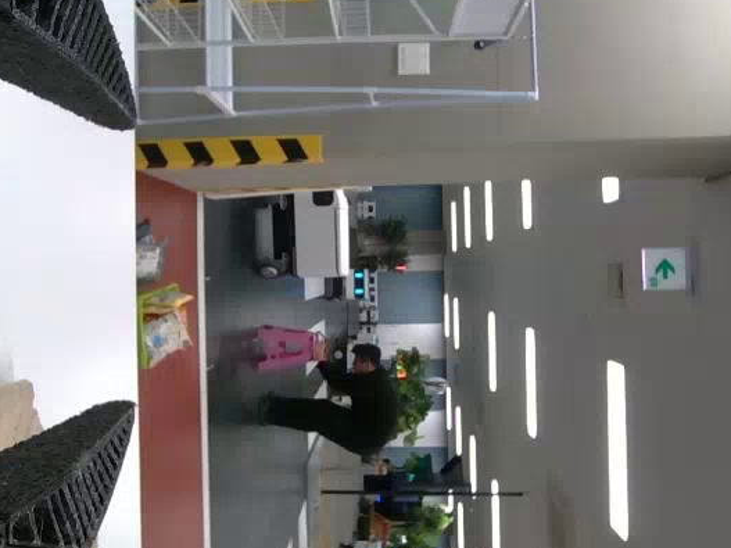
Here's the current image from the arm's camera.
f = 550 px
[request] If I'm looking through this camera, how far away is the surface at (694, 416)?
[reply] ~3.026 metres
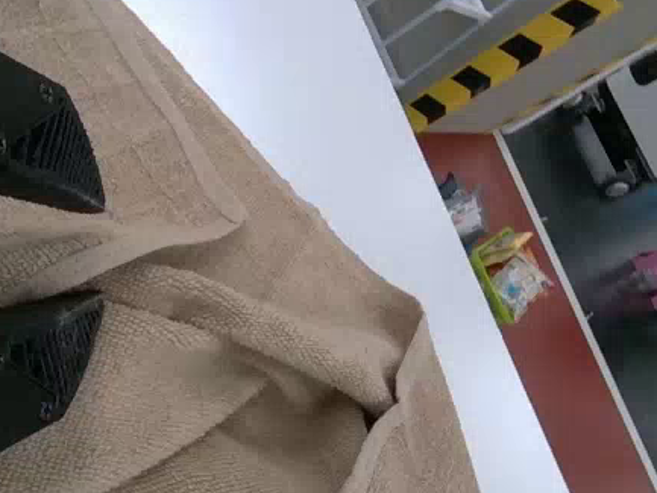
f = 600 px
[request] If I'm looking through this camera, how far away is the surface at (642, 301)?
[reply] ~3.656 metres
